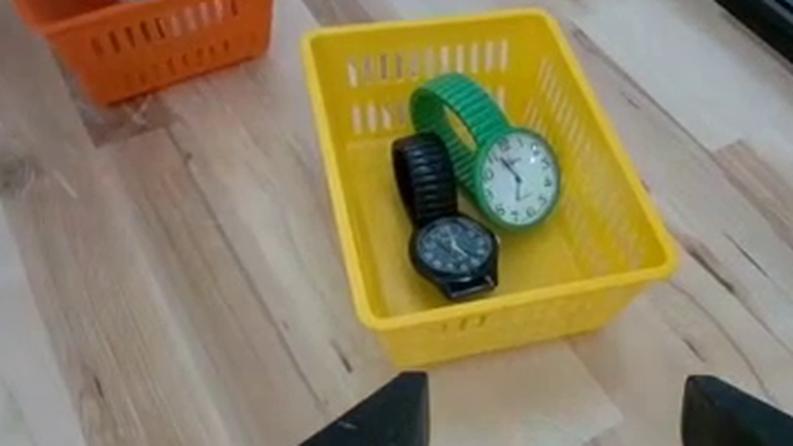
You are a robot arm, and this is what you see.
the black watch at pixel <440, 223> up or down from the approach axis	Down.
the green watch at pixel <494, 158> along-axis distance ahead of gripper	20.6 cm.
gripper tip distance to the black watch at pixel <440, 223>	20.4 cm.
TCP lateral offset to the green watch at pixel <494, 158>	Left 1.0 cm.
